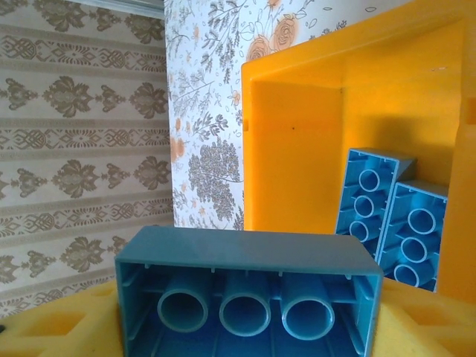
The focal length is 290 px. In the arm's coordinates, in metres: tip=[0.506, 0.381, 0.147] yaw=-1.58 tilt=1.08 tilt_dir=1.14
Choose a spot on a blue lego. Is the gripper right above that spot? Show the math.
Blue lego: pixel (205, 293)
Spot straight below the gripper: (243, 288)
Gap right in the picture ≈ 0.009 m, ignoring height (the point only appears left of the landing spot because of the viewpoint)
Gap up in the picture ≈ 0.006 m
Picture right, in the arm's axes = (cos(yaw), sin(yaw)) = (cos(-1.58), sin(-1.58)) = (-0.009, -1.000)
Picture up, in the arm's axes = (-sin(yaw), cos(yaw)) = (1.000, -0.009)
Move = gap right × picture right + gap up × picture up = 0.009 × (-0.009, -1.000) + 0.006 × (1.000, -0.009) = (0.006, -0.009) m
Goal = tip + move = (0.506, 0.381) + (0.006, -0.009) = (0.512, 0.372) m
Distance to move = √(0.006² + (-0.009)²) = 0.011 m
Lined up (within 0.02 m)? 0.011 < 0.02, so yes
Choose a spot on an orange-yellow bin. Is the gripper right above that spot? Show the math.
Orange-yellow bin: pixel (387, 82)
Spot straight below the gripper: (243, 288)
Gap right in the picture ≈ -0.025 m, ignoring height (the point only appears right of the landing spot because of the viewpoint)
Gap up in the picture ≈ 0.084 m
Picture right, in the arm's axes = (cos(yaw), sin(yaw)) = (cos(-1.58), sin(-1.58)) = (-0.009, -1.000)
Picture up, in the arm's axes = (-sin(yaw), cos(yaw)) = (1.000, -0.009)
Move = gap right × picture right + gap up × picture up = -0.025 × (-0.009, -1.000) + 0.084 × (1.000, -0.009) = (0.084, 0.024) m
Goal = tip + move = (0.506, 0.381) + (0.084, 0.024) = (0.590, 0.405) m
Distance to move = √(0.084² + 0.024²) = 0.087 m
Lined up (within 0.02 m)? 0.087 ≥ 0.02, so no
